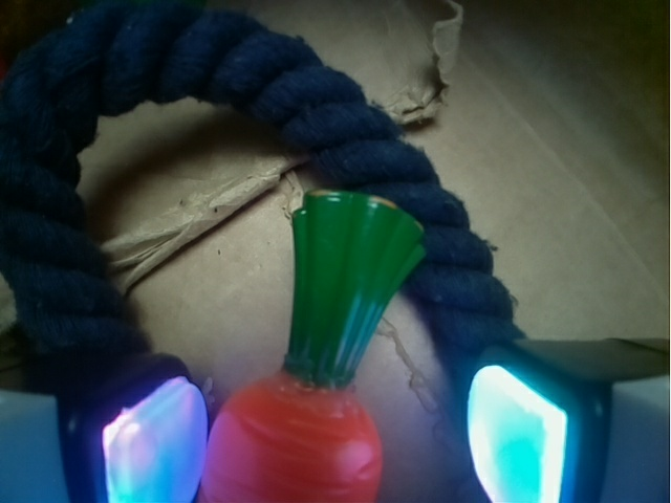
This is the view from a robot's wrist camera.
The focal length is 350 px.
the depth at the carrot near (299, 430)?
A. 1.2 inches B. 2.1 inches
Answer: B. 2.1 inches
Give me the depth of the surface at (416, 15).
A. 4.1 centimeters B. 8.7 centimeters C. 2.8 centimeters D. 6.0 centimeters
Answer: B. 8.7 centimeters
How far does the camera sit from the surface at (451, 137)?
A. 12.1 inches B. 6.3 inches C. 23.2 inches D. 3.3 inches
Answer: D. 3.3 inches
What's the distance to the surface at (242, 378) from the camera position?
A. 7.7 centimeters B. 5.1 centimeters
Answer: A. 7.7 centimeters
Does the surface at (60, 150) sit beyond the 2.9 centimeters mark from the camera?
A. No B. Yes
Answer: B. Yes
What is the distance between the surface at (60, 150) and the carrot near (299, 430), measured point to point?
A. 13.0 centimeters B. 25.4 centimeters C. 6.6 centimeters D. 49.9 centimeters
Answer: C. 6.6 centimeters
